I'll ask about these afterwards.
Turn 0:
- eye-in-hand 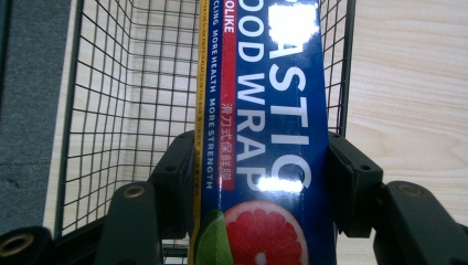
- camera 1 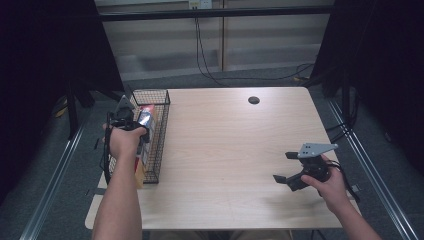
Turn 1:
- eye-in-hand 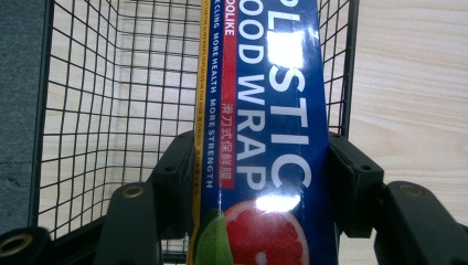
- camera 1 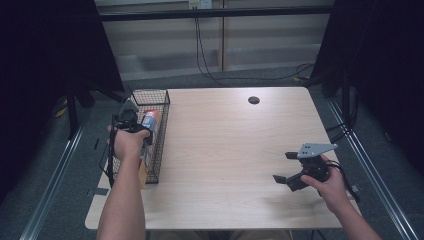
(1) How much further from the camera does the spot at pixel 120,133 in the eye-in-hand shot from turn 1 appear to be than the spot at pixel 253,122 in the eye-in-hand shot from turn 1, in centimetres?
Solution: 10.4 centimetres.
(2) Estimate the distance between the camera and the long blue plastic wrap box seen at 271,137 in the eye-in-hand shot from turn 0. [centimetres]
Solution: 8.2 centimetres.
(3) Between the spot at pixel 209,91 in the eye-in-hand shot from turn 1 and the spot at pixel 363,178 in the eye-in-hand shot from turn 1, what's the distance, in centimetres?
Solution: 5.6 centimetres.
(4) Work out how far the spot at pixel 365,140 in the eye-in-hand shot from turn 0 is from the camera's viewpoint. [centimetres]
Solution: 21.5 centimetres.
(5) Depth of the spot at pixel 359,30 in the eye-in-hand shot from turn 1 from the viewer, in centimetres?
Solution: 19.8 centimetres.
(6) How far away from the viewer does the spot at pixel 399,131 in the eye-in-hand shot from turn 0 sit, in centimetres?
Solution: 21.8 centimetres.
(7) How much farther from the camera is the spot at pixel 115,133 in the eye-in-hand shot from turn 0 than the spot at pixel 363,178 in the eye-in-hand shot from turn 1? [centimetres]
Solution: 12.8 centimetres.
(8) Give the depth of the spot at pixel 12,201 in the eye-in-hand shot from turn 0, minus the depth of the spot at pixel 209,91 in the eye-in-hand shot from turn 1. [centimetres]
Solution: 66.6 centimetres.
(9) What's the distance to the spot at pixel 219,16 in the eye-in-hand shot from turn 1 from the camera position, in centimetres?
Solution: 9.2 centimetres.
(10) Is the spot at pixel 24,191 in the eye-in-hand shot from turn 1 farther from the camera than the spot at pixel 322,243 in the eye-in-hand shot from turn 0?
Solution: Yes.
